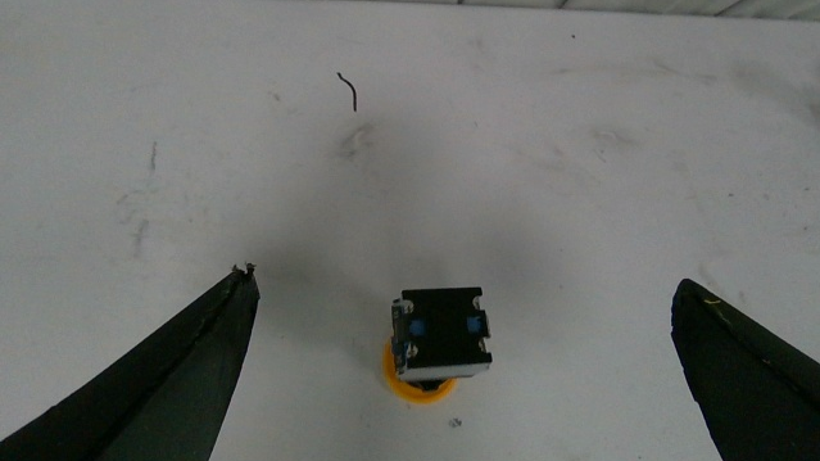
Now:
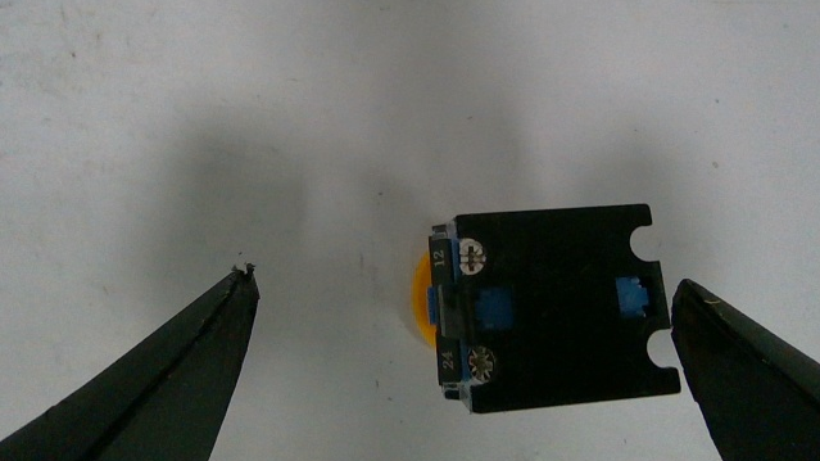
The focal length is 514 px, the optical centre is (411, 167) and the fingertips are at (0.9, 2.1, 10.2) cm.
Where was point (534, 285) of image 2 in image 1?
[434, 319]
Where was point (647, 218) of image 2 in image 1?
[480, 292]
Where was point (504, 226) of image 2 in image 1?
[421, 294]
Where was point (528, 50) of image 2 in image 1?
[450, 220]
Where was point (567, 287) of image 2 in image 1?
[448, 320]
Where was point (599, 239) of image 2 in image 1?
[460, 300]
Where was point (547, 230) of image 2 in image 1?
[439, 296]
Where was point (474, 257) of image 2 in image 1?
[409, 307]
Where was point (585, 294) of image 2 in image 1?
[456, 323]
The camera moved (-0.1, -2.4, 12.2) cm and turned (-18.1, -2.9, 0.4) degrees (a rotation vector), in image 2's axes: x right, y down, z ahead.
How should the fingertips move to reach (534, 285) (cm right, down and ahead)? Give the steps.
Match in image 1: (434, 319)
Lens distortion: small
Corrected for the turn = (434, 319) rotated by (18.1, 2.9, -0.4) degrees = (459, 152)
Shift in y = 152 - 285 = -133 px
Pixels from centre = 152 - 167 = -15 px
Depth = (focal length * move down - pixels from centre * move ahead) / shift = (514 * (-2.4) - (-15) * 12.2) / (-133) = (-1233.6 - (-183)) / (-133) = -1050.6 / (-133) = 7.9 cm
Right of the camera = (x - centre x) * depth / focal length = (534 - 411) * 7.9 / 514 = 1.9 cm
Down from the camera = (y - centre y) * depth / focal length = (285 - 167) * 7.9 / 514 = 1.8 cm
Offset = (right, down, depth) - fingertips = (1.9, 1.8, 7.9) - (0.9, 2.1, 10.2) = (1.0, -0.3, -2.3) cm
Would closing now pinch that exact spot? maybe
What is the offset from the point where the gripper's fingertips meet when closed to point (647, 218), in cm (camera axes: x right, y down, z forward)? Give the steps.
Match in image 1: (480, 292)
Lens distortion: small
Corrected for the turn = (480, 292) rotated by (18.1, 2.9, -0.4) degrees = (505, 127)
Shift in x = 505 - 647 = -142 px
Pixels from centre = 505 - 411 = 94 px
Depth = (focal length * move right - pixels from centre * move ahead) / shift = (514 * (-0.1) - 94 * 12.2) / (-142) = (-51.4 - 1146.8) / (-142) = -1198.2 / (-142) = 8.4 cm
Right of the camera = (x - centre x) * depth / focal length = (647 - 411) * 8.4 / 514 = 3.9 cm
Down from the camera = (y - centre y) * depth / focal length = (218 - 167) * 8.4 / 514 = 0.8 cm
Offset = (right, down, depth) - fingertips = (3.9, 0.8, 8.4) - (0.9, 2.1, 10.2) = (3.0, -1.3, -1.8) cm
Would closing now pinch that exact spot? no
